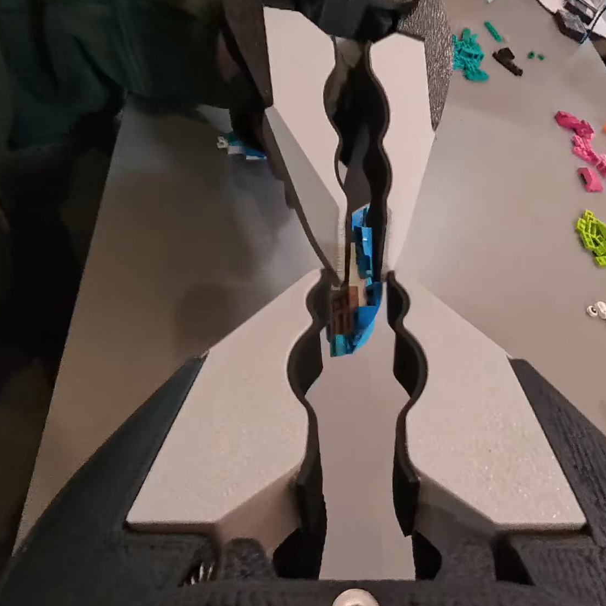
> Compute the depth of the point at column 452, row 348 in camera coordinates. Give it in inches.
roughly 3.7 in
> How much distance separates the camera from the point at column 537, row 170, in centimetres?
roughly 38.9 cm
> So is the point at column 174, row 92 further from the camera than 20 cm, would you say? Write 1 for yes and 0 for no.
1
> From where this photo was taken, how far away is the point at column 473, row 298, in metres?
roughly 0.279 m
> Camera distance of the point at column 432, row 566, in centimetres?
roughly 18.7 cm
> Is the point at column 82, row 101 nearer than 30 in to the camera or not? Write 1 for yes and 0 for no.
1
